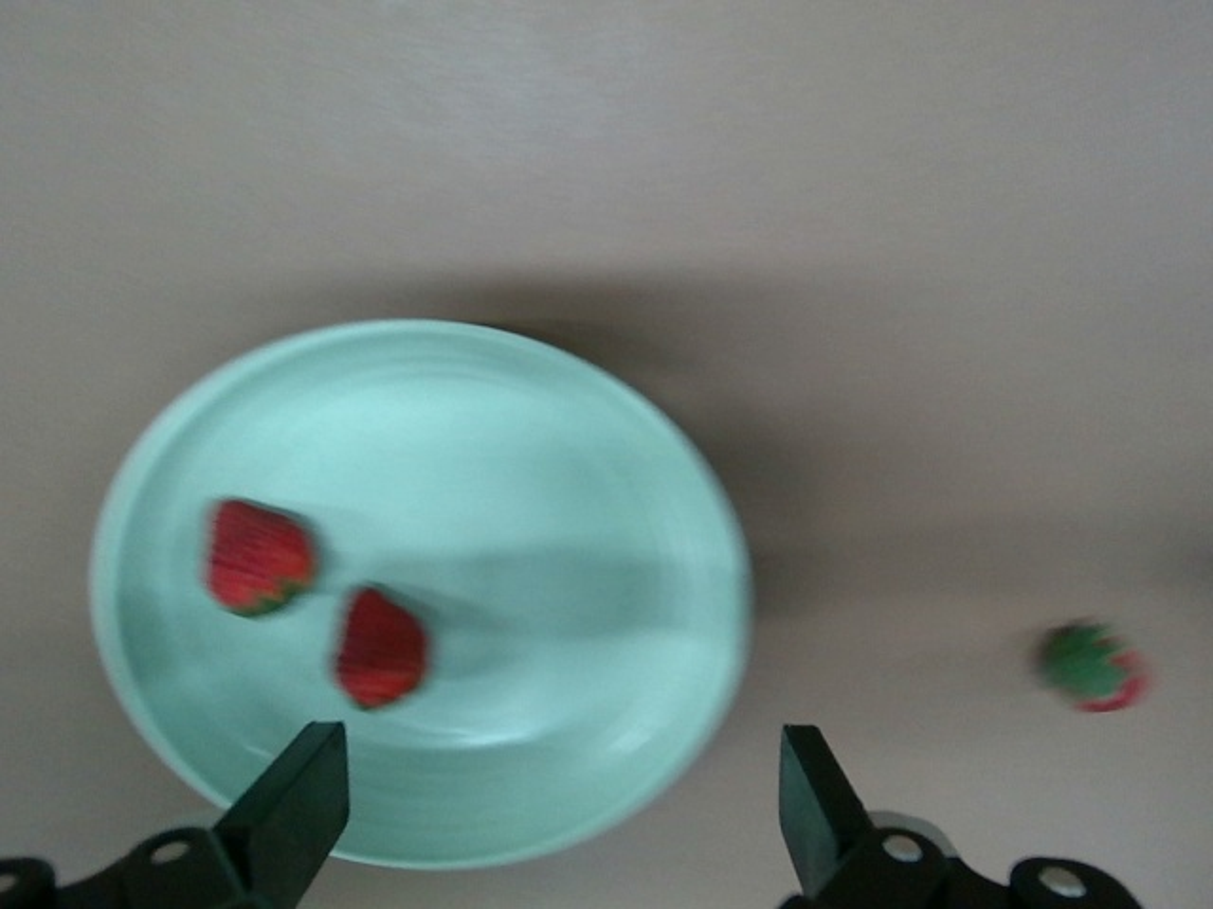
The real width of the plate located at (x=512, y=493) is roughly 19.9 cm.
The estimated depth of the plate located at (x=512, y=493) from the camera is 24.3 cm.
